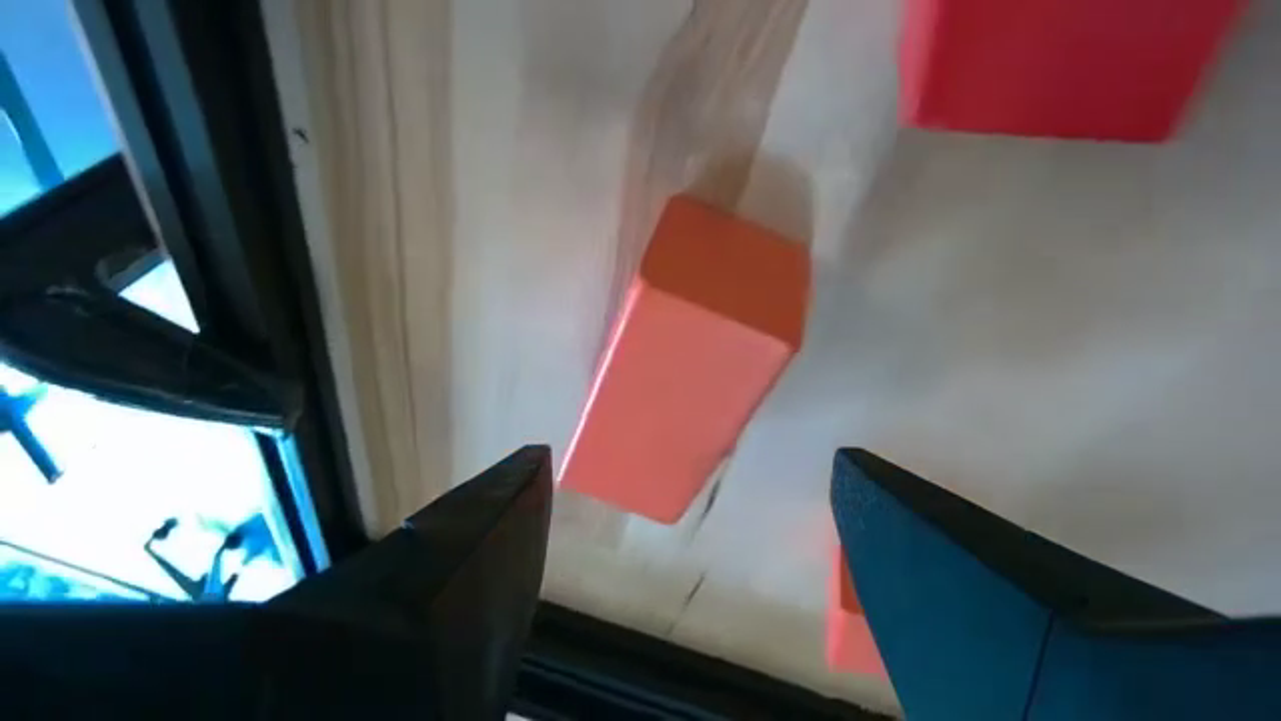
Who's farther from the camera here, the orange-red oblong block at (689, 361) or the red cube block at (1059, 59)? orange-red oblong block
Would a 5 cm slot accommodate the orange-red oblong block at (689, 361) widthwise? Yes or no? Yes.
Length of the orange-red oblong block at (689, 361)? Measure in centimetres. Number only. 6.5
